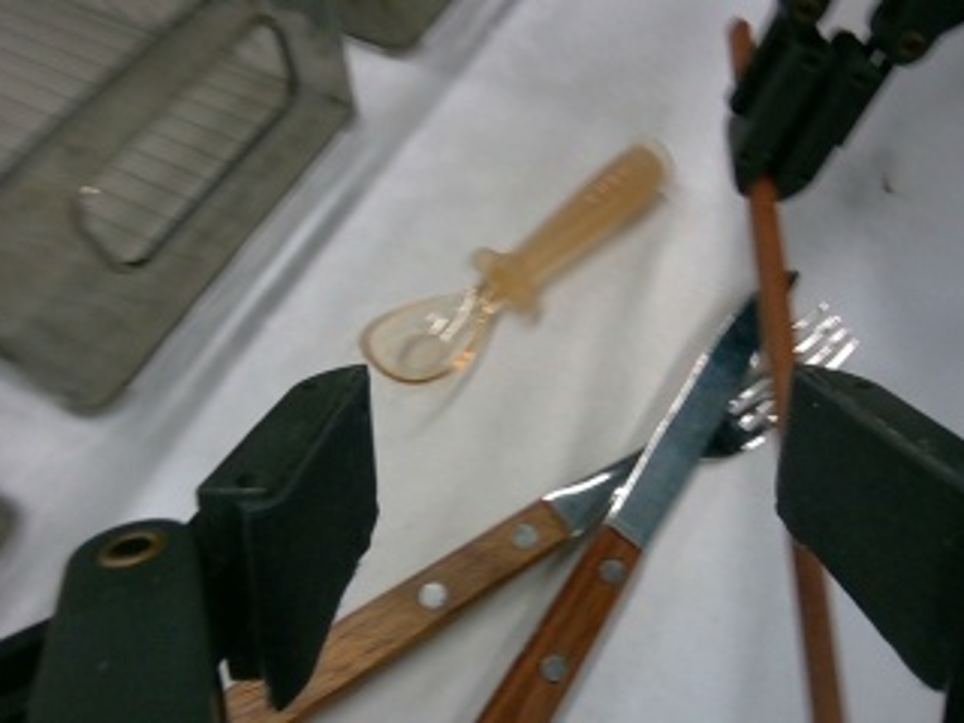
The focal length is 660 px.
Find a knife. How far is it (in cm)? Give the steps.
Position in the image: (552, 667)
Edges: (613, 507), (654, 532)
Size in the image = √((654 - 613)² + (532 - 507)²) = 48 px
Actual size ≈ 1.2 cm
Depth = focal length × actual size / size in the image = 660 × 1.2 / 48 = 16.5 cm
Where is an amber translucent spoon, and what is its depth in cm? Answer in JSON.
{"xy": [420, 341], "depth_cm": 20.8}
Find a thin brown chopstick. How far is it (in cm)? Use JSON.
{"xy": [760, 194], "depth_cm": 17.4}
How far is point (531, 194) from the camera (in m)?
0.240
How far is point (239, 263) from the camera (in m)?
0.220
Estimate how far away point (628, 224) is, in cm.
23.5
